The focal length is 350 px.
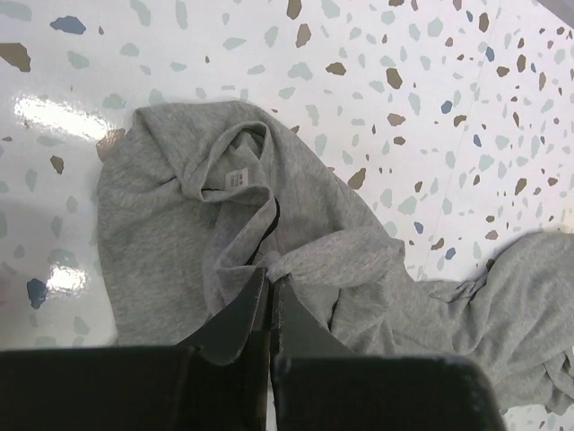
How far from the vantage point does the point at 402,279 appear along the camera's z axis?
0.351 meters

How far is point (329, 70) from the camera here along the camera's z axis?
30.4 cm

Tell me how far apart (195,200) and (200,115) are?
2.53 inches

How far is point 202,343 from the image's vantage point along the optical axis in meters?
0.074

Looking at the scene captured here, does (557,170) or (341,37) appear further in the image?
(557,170)

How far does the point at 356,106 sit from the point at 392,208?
10.6 centimetres

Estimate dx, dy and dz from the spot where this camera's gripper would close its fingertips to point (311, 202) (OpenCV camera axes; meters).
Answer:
(0.024, -0.038, 0.143)

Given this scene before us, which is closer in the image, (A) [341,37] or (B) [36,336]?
(B) [36,336]

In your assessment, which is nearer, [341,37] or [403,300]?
[341,37]

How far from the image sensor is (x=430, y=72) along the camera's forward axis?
34.4cm

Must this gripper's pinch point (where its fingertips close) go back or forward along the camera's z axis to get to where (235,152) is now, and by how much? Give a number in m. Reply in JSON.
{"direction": "forward", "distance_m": 0.119}

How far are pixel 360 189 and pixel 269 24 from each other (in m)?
0.161

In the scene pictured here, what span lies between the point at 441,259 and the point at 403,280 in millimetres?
63

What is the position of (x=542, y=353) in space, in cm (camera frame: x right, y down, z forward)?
(30.4, 16.4, 42.1)

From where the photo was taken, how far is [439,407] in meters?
0.030

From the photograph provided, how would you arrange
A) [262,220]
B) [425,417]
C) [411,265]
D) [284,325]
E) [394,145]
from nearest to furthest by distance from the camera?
1. [425,417]
2. [284,325]
3. [262,220]
4. [394,145]
5. [411,265]

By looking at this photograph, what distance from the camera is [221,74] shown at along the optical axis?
10.66 inches

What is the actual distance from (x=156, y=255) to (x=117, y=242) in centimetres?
3.0

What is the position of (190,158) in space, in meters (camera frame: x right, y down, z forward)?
(-0.075, -0.044, 0.256)

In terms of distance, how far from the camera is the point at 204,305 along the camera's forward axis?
28.7cm

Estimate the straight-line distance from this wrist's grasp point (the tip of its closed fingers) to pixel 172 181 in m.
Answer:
0.145

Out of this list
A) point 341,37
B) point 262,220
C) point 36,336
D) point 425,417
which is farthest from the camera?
point 341,37

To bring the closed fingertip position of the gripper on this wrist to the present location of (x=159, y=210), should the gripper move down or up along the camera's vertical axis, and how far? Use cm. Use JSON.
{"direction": "up", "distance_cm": 3.0}

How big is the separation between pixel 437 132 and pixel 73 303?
1.177 feet

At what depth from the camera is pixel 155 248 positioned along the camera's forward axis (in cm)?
26.9

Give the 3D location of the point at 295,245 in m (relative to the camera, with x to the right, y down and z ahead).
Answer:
(0.002, 0.022, 0.283)

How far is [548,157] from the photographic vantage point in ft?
1.400
